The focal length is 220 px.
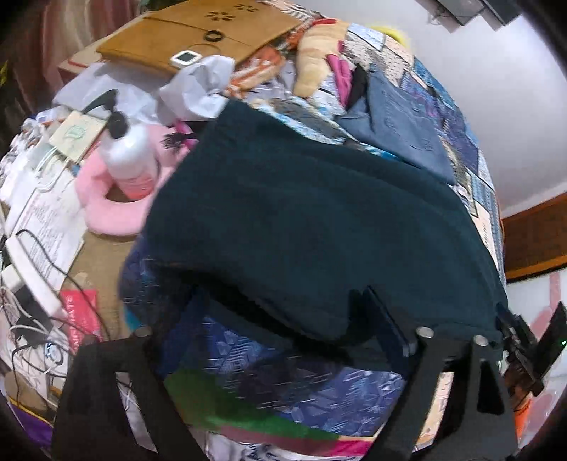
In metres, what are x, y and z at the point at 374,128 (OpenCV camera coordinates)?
(0.147, -0.164, 0.307)

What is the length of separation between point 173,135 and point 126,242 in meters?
0.17

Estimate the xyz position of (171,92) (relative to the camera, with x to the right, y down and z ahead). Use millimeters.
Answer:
(-170, -206, 249)

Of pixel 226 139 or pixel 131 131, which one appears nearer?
pixel 226 139

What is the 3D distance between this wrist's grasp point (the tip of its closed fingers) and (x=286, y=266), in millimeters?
23

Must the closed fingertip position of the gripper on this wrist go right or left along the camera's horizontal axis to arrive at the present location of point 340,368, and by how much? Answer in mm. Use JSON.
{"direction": "right", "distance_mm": 38}

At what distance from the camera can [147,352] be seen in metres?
0.05

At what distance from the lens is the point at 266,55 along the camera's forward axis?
1.274 ft

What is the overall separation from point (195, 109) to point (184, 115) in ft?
0.06

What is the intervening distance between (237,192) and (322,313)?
0.09 metres

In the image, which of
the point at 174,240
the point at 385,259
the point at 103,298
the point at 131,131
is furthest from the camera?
the point at 103,298

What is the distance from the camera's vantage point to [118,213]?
24.5 centimetres

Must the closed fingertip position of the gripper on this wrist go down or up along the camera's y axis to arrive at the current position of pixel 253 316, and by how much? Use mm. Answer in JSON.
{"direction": "down", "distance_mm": 20}

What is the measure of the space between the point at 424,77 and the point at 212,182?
855 millimetres

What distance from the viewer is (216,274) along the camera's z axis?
0.339 feet

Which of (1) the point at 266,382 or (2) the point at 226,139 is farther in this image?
(2) the point at 226,139

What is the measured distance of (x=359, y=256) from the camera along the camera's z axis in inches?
5.19

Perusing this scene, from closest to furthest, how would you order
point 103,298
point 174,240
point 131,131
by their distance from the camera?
1. point 174,240
2. point 131,131
3. point 103,298

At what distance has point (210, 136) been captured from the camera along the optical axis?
0.15 m

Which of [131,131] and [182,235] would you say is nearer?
[182,235]

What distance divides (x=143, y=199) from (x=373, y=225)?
298 millimetres

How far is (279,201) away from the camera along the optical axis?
0.435 ft

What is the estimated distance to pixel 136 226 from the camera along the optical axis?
0.836 feet

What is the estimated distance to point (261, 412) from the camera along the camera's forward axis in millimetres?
107

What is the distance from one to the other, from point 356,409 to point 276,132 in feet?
0.79

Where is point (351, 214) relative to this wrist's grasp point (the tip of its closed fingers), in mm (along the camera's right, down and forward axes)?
(46, -45, 15)

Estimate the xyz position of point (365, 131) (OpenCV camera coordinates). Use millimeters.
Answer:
(127, -151, 298)
